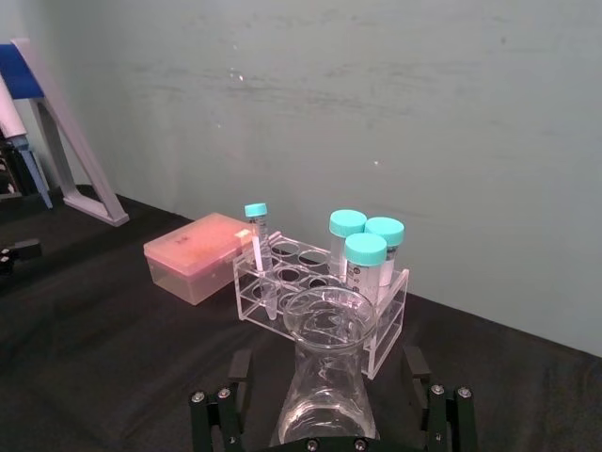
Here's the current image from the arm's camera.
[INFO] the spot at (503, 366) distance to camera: 13.3 inches.
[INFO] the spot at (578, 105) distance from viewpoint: 19.6 inches.
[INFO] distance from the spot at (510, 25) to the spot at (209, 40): 22.9 inches.
